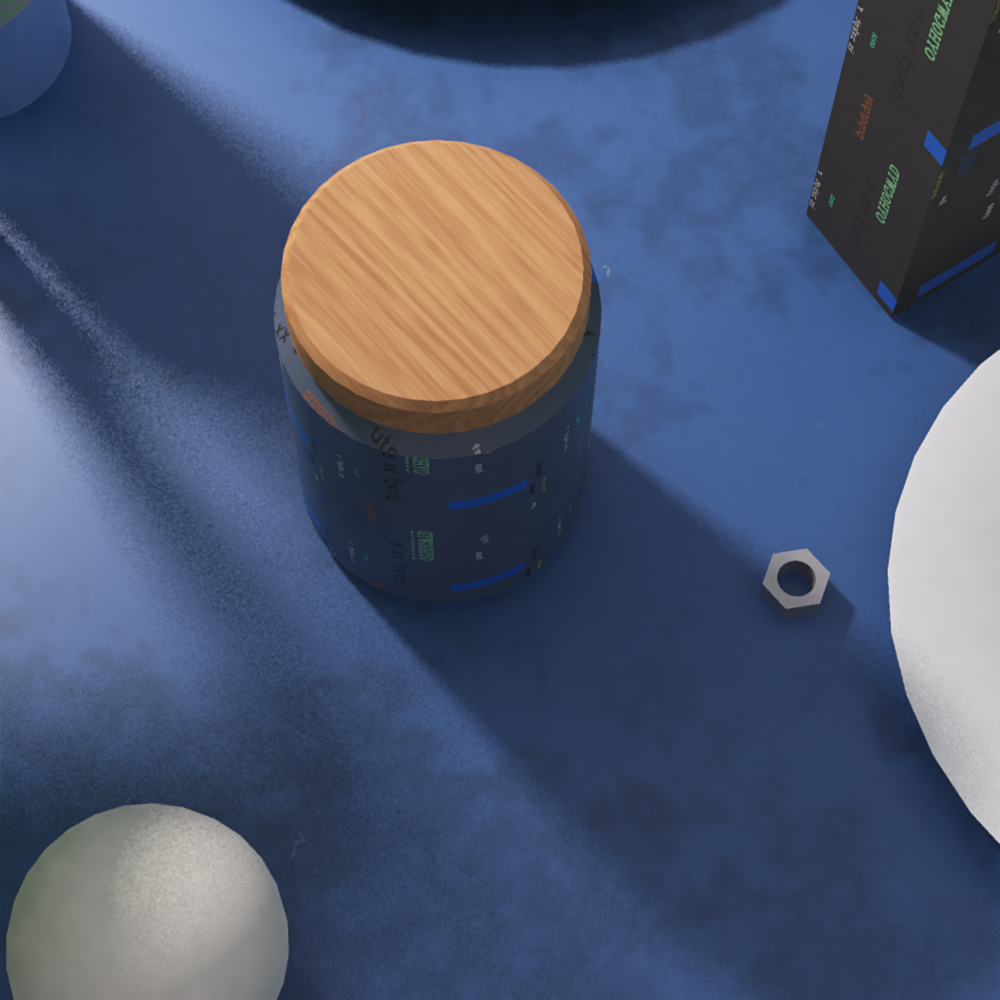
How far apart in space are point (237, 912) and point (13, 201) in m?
0.244

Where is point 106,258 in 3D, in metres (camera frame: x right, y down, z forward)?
(-0.113, -0.069, 0.676)

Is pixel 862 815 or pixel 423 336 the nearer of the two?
pixel 423 336

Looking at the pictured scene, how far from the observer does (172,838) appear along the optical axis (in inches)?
21.48

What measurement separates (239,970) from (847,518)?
0.213m

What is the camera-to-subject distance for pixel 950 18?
0.552m

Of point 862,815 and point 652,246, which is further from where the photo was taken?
point 652,246

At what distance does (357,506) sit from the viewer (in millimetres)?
583

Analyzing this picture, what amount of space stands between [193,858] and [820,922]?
16.4cm

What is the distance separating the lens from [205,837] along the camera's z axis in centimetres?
55.1

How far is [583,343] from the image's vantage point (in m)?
0.553

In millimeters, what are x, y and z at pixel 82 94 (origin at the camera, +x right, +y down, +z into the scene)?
(-124, -120, 698)

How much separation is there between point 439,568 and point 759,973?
0.131 metres

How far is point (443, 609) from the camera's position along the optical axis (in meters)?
0.633

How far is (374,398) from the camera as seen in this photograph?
0.529m

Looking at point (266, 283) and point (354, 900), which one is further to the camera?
point (266, 283)

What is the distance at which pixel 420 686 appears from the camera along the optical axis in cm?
62.4
